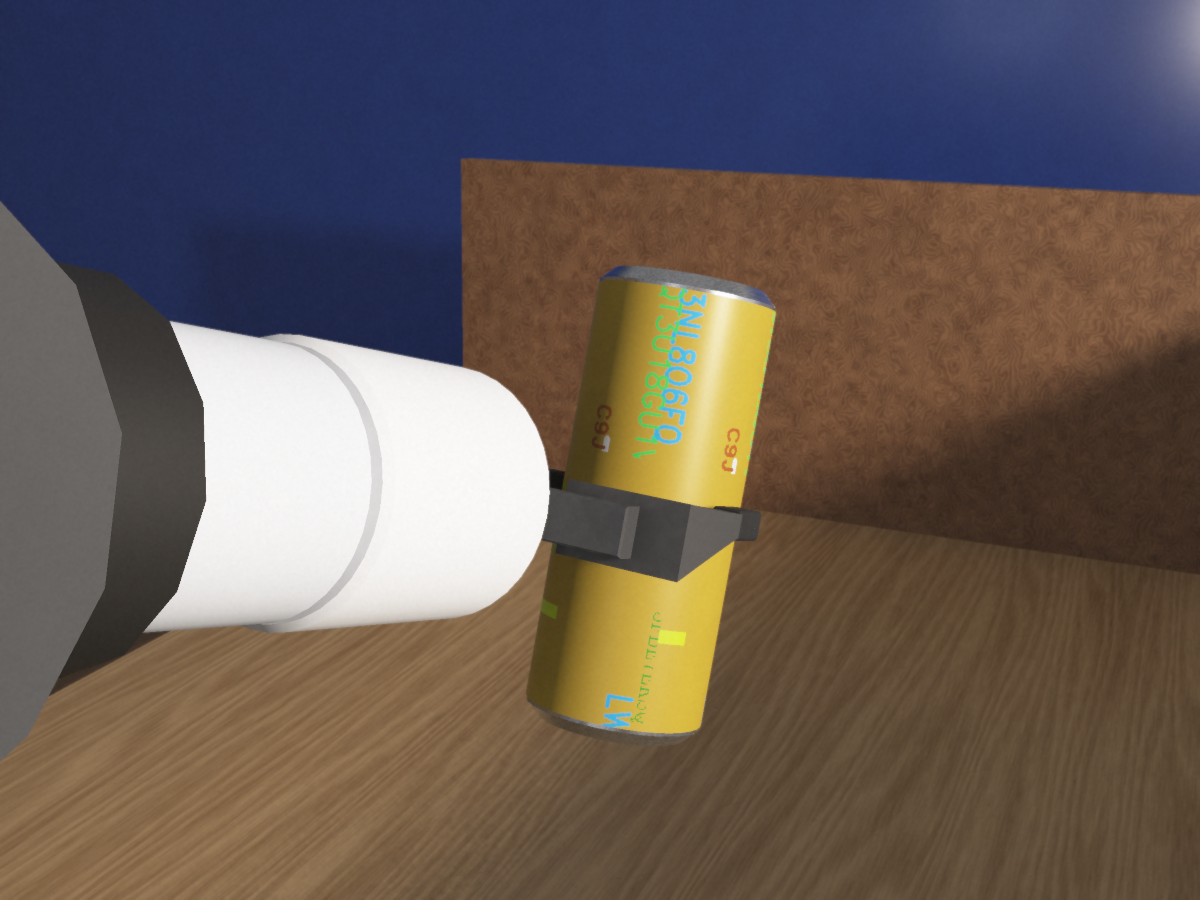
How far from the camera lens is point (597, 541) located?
299 mm

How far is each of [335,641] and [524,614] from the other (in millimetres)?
177

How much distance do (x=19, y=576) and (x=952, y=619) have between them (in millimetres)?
1216

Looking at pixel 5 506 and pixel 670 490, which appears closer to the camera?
pixel 5 506

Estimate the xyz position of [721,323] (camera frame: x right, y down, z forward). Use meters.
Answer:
(0.034, -0.035, 0.387)

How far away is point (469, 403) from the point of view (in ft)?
0.943

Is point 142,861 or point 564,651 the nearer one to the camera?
point 564,651

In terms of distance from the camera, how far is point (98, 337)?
19.7 centimetres

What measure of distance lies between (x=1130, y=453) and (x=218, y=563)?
1.345 m

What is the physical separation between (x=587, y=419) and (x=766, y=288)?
1164mm

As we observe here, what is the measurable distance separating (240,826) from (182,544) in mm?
786

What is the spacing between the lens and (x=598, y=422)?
39.4 centimetres

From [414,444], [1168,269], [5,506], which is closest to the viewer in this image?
[5,506]

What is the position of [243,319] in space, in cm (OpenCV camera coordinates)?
(-92.6, -33.9, 360.6)

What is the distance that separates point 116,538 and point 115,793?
0.853 metres

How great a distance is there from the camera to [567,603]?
0.395 m

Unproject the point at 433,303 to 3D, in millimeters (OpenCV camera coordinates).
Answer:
(-412, -362, 3431)

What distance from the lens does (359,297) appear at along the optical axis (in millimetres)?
3489

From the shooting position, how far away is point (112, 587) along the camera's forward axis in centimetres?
19.7

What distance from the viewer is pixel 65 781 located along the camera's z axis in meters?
0.986

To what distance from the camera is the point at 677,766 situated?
1022 millimetres

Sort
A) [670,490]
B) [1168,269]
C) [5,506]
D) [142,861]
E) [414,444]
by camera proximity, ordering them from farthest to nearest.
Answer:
[1168,269] > [142,861] > [670,490] > [414,444] > [5,506]

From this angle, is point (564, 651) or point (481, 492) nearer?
point (481, 492)
